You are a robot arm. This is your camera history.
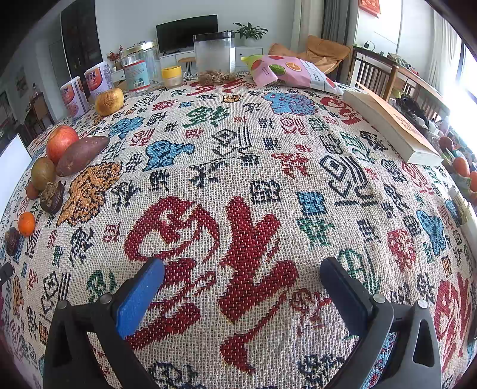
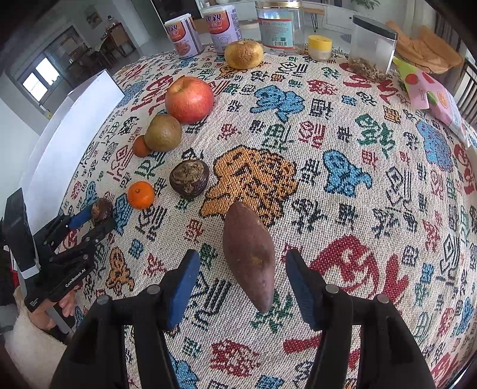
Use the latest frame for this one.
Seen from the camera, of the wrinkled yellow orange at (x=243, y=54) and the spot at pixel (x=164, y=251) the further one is the wrinkled yellow orange at (x=243, y=54).
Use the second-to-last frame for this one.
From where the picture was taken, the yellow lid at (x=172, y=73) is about 30.0 cm away.
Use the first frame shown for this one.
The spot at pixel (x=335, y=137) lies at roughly 19.4 cm from the camera.
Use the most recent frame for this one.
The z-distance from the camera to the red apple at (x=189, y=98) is 21.5 cm.
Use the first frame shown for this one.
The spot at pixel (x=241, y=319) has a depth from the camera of 9.3 cm.
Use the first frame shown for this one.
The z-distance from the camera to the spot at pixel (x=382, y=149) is 19.3 cm.
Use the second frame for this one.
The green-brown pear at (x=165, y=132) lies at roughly 21.4 cm from the camera.
